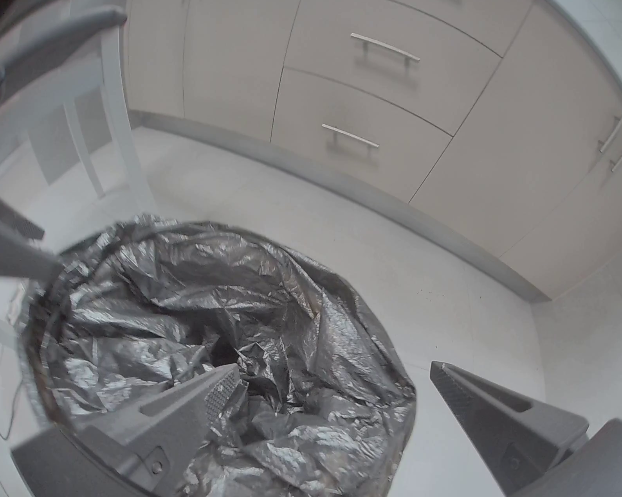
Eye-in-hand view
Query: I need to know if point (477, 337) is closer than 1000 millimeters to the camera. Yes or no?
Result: yes
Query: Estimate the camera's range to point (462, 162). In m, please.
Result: 0.406 meters
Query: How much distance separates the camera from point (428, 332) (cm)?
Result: 42.6 centimeters
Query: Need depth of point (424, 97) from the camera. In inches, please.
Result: 13.9 inches
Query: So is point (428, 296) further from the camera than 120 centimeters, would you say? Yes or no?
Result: no
